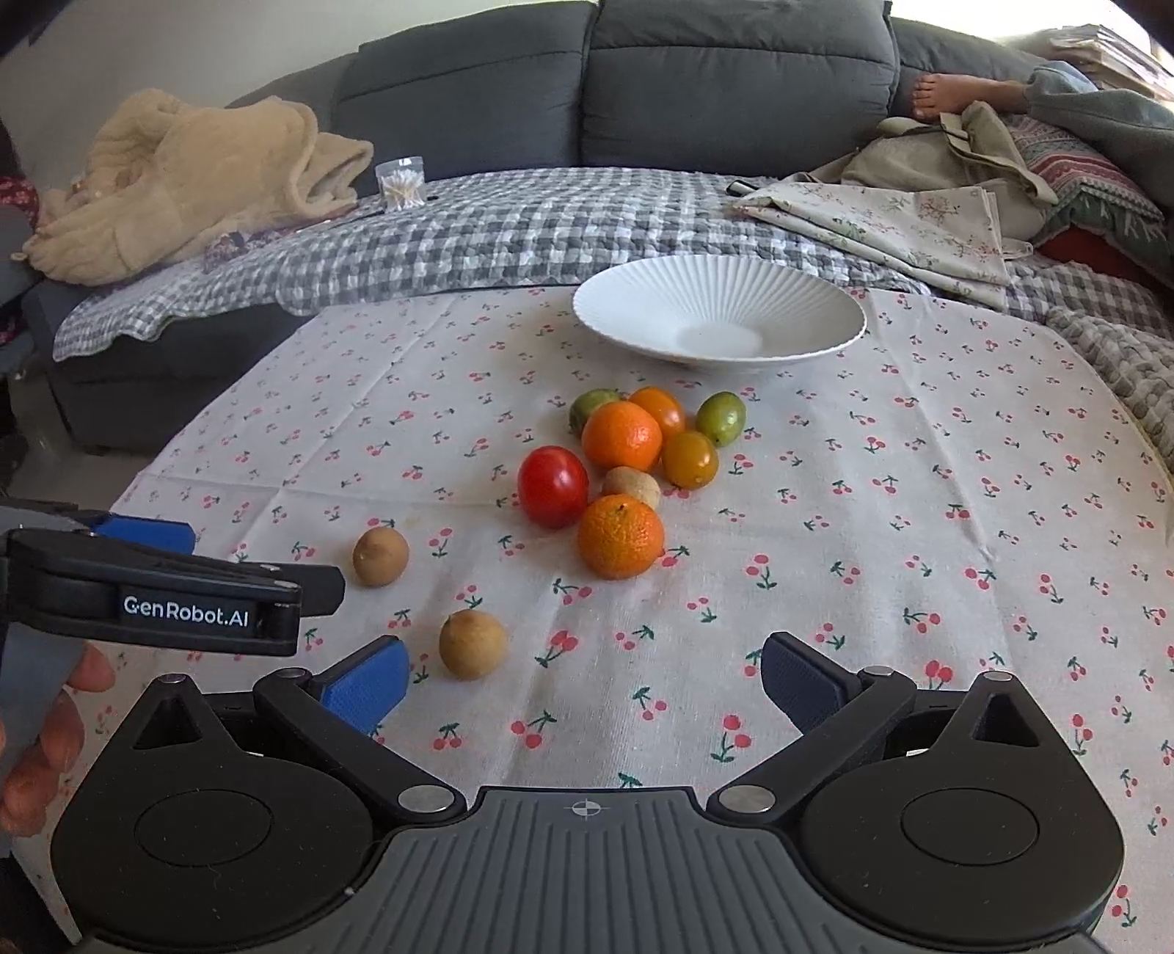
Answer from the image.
Operator: Would the red tomato at <552, 478> turn out too wide for fingers spreading to 0.6 inches?
A: No
B: Yes
Robot: B
Operator: To get to the white ribbed plate at <687, 310>, what vertical direction in the photo does the red tomato at <552, 478> need to move in?
A: down
B: up
Robot: B
Operator: Looking at the red tomato at <552, 478>, would the white ribbed plate at <687, 310> have to come closer to the camera or go farther from it to end up there?
A: closer
B: farther
Robot: A
Operator: In the camera's frame, what displacement brings the red tomato at <552, 478> to where the green fruit at <723, 415> is? Give left/right, up/down and forward/back.
A: 3.6 inches left, 1.5 inches down and 1.6 inches forward
B: 3.6 inches left, 1.5 inches up and 1.6 inches forward
C: 3.6 inches right, 1.5 inches up and 1.6 inches forward
D: 3.6 inches right, 1.5 inches down and 1.6 inches forward
Robot: C
